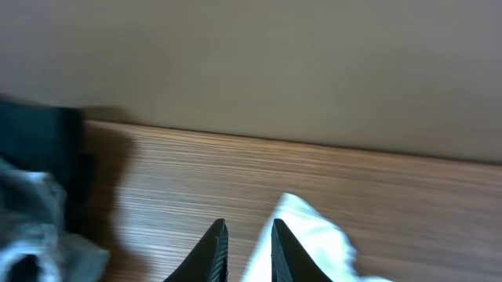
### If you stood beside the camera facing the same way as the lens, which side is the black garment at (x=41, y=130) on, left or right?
left

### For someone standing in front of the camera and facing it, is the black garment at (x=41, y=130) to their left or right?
right

